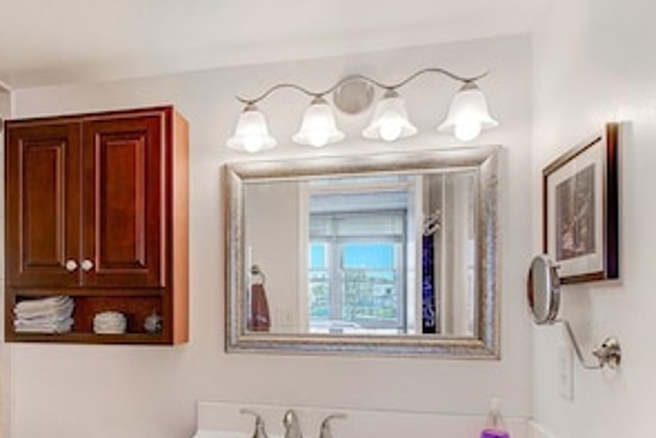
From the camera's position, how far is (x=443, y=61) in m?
2.10

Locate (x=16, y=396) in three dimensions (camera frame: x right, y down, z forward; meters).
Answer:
(-1.20, 0.68, 1.98)

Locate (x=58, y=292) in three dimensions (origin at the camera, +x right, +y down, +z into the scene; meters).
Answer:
(-0.94, 0.25, 1.87)

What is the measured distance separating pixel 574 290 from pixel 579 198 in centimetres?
24

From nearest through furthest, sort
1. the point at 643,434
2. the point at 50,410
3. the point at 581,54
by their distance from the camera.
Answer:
the point at 643,434 → the point at 581,54 → the point at 50,410

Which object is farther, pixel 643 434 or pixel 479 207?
pixel 479 207

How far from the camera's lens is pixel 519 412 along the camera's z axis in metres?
1.92

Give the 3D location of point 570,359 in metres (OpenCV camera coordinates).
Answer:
(0.60, 0.38, 1.65)

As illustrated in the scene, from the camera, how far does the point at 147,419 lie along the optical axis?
1.95 metres

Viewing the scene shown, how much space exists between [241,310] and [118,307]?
17.5 inches

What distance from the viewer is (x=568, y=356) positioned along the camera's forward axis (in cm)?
166

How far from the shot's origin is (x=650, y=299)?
1.25 meters

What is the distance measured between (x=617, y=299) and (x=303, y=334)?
3.04 feet

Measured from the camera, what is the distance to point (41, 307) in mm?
1853

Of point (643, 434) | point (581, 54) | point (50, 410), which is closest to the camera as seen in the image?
point (643, 434)

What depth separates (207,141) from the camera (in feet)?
6.90

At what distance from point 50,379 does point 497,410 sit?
156cm

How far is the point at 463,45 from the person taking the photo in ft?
6.89

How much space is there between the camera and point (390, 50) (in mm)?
2109

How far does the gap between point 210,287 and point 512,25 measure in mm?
1254

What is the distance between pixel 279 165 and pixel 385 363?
76 cm

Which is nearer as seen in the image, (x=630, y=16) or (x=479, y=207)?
(x=630, y=16)

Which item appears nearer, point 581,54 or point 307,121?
point 581,54
